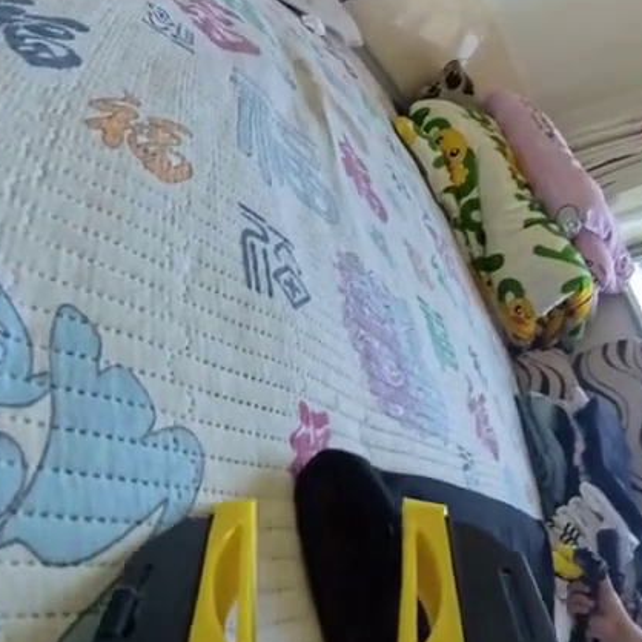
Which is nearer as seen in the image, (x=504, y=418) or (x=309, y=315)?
(x=309, y=315)

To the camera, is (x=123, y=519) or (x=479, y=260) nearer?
(x=123, y=519)

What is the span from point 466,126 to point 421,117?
0.14 metres

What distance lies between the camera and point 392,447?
0.27 metres

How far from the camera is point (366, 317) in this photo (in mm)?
330

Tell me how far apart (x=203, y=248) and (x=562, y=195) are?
1315mm

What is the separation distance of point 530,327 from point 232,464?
1309mm

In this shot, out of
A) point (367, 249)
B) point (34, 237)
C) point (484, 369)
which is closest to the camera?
point (34, 237)

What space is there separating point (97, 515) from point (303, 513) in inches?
3.60

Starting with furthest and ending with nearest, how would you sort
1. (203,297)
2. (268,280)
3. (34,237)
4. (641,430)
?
(641,430), (268,280), (203,297), (34,237)

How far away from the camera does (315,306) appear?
0.27 metres

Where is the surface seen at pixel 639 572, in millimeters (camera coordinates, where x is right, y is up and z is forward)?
(911, -605, 861)

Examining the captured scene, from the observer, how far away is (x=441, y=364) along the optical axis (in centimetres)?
46.0

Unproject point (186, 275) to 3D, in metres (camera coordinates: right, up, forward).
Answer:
(-0.056, 0.021, 0.184)

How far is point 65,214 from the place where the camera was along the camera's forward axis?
0.15 meters

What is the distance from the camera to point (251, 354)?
0.19 m

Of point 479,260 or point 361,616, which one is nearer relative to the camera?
point 361,616

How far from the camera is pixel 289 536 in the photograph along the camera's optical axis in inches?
6.26

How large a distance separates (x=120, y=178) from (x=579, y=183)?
1.40m

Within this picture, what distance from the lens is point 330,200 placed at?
0.40 m

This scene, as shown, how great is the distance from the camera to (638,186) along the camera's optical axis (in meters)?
1.51

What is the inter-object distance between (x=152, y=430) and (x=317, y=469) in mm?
76

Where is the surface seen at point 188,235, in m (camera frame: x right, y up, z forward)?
(-0.059, 0.041, 0.199)
